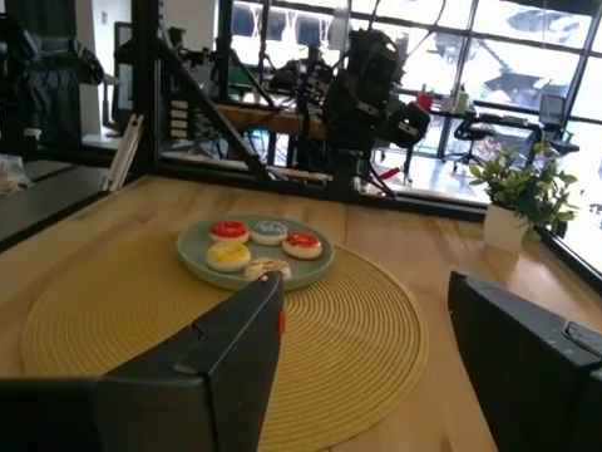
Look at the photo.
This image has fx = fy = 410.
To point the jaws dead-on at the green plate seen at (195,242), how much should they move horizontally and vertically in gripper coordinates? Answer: It's 7.2 inches left and 5.5 inches down in the gripper's frame.
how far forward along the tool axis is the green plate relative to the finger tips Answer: About 14.1 inches.
